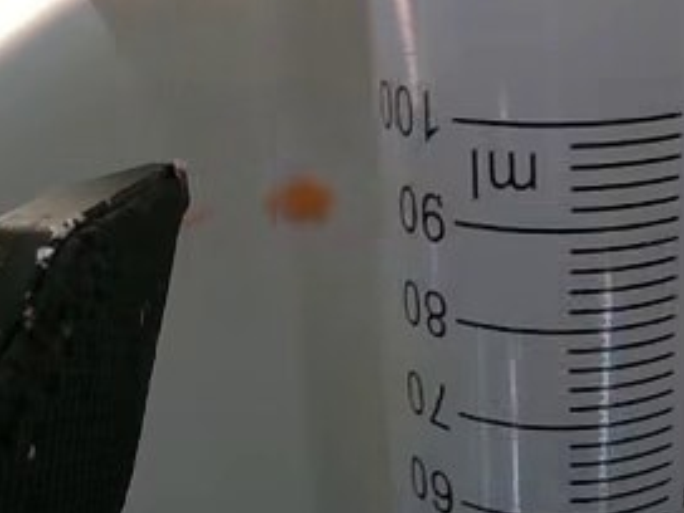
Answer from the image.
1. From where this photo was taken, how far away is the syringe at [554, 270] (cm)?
Roughly 9.4 cm.
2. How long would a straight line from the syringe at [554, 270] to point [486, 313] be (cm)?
Roughly 0.8 cm.
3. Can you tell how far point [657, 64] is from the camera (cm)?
Roughly 8.6 cm.
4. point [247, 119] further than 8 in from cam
Nope.
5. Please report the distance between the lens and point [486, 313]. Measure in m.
Roughly 0.097 m.
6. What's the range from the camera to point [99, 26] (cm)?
Roughly 12.4 cm.
